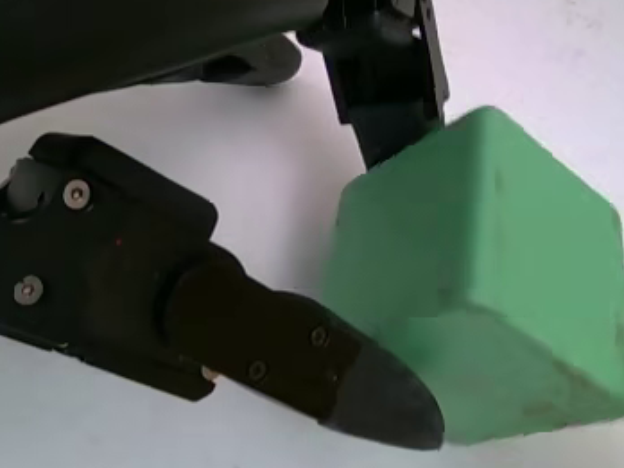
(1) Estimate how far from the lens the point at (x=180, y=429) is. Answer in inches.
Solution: Roughly 5.6 in.
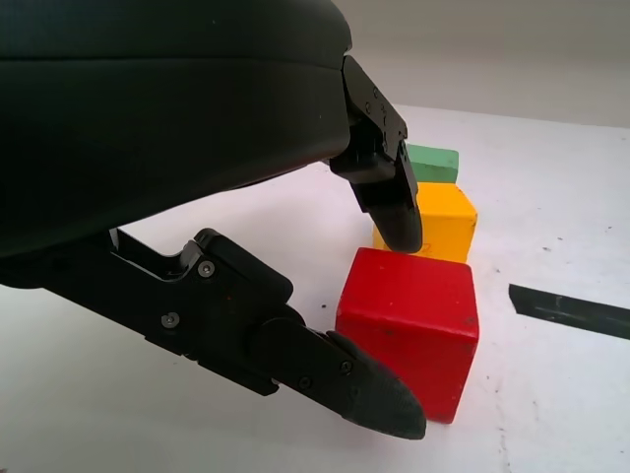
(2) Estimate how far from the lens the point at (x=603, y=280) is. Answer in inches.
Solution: Roughly 9.1 in.
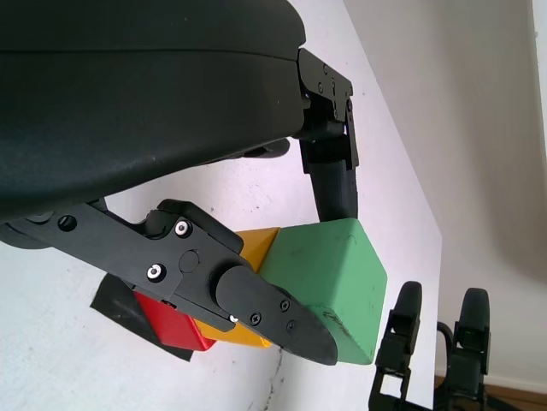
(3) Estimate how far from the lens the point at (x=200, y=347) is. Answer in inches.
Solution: Roughly 7.9 in.
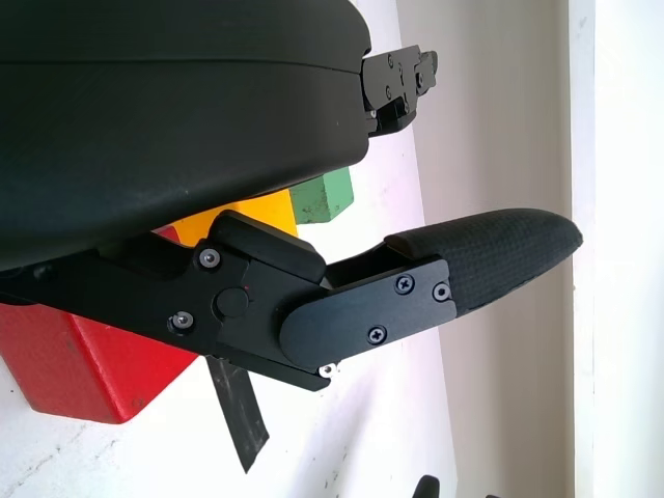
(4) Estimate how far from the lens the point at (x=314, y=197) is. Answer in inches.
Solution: Roughly 9.9 in.
